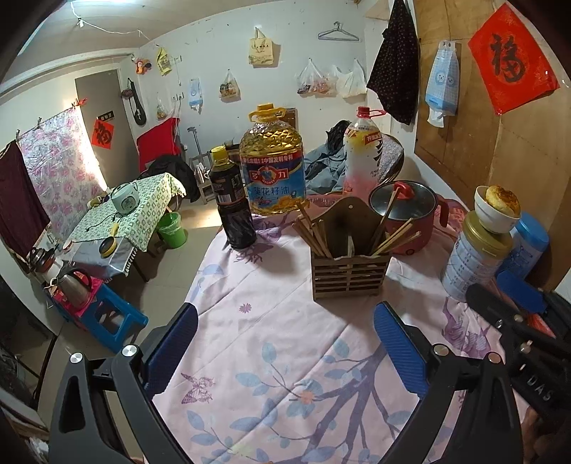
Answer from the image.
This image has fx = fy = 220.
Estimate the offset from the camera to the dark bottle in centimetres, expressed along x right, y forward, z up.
(-12.4, 51.5, 7.1)

